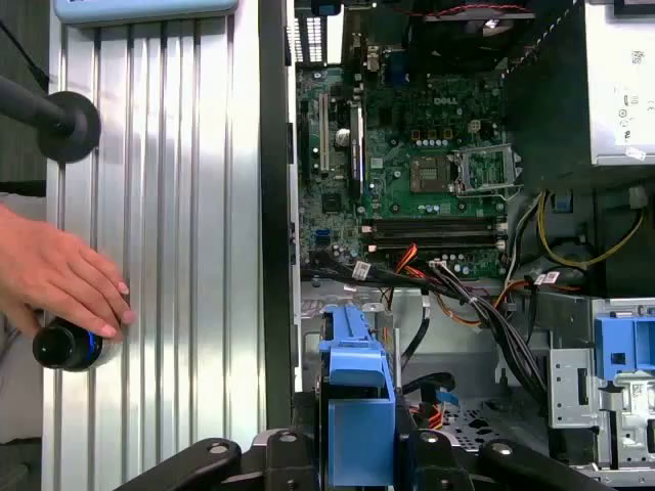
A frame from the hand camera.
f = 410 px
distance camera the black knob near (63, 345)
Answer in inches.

16.6 in

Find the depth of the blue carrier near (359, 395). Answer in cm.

13.0 cm

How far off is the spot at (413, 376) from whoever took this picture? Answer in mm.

467 mm

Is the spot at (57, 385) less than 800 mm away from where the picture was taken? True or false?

true

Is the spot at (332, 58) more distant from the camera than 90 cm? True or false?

false

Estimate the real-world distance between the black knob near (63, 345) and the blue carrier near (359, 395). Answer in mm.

410 mm

